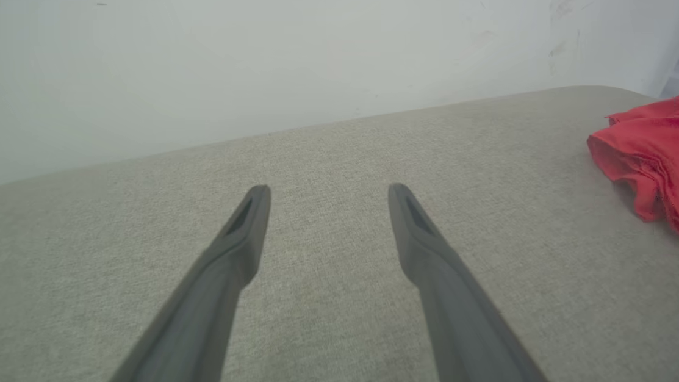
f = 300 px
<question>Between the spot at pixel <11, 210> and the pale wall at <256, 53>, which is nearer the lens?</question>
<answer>the spot at pixel <11, 210></answer>
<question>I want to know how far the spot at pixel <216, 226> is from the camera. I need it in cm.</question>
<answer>23.8cm</answer>
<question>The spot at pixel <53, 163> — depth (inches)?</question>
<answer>18.9in</answer>
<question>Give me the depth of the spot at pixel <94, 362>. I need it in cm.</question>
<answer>15.9cm</answer>
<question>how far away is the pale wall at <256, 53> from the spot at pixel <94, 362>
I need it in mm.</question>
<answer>447mm</answer>
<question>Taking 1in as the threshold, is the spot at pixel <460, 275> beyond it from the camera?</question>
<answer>yes</answer>
